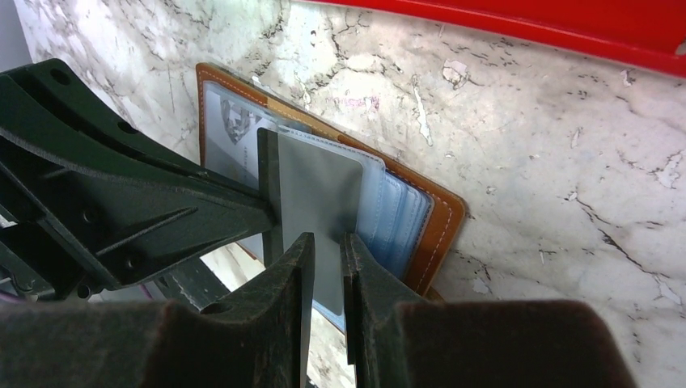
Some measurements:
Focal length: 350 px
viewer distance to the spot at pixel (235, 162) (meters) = 0.186
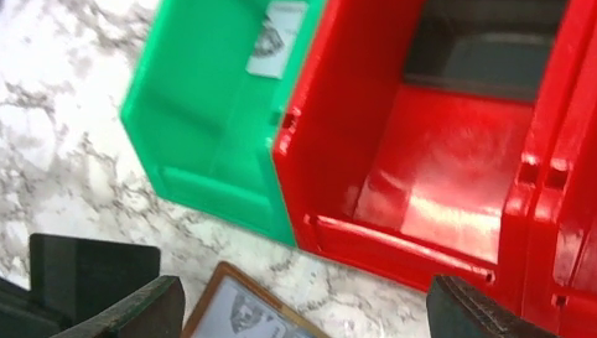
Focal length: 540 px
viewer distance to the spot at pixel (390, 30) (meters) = 0.296
